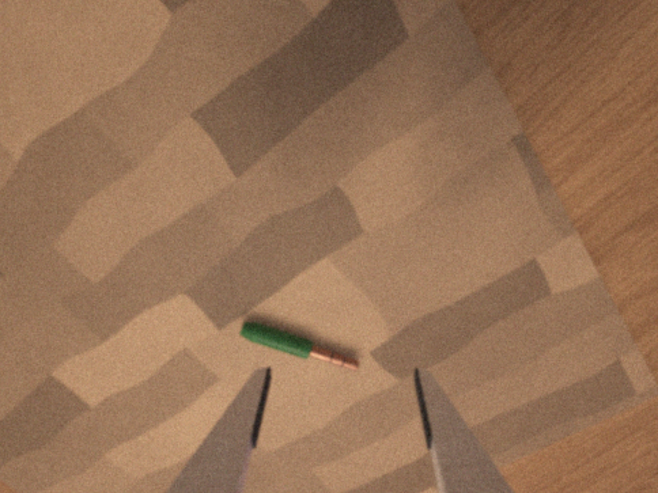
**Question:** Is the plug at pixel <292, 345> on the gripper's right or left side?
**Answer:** To bring the tool in line with the plug at pixel <292, 345>, nudge it left.

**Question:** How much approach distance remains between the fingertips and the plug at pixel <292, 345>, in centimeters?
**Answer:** In the pointing direction, the distance still to close between the jaws and the plug at pixel <292, 345> is 7.3 cm.

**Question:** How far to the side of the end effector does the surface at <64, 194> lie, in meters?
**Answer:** In the left-right direction, the surface at <64, 194> is displaced from the claw by 0.137 m left.

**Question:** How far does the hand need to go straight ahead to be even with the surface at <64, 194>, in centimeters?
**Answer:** The forward offset of the surface at <64, 194> from the gripper's fingertips along the gripper's pointing direction is 8.3 cm.

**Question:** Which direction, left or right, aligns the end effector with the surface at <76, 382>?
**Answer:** To center on the surface at <76, 382>, the arm must translate left.

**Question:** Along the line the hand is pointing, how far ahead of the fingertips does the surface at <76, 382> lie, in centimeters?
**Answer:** The remaining forward travel before the fingers are even with the surface at <76, 382> is 8.2 cm.

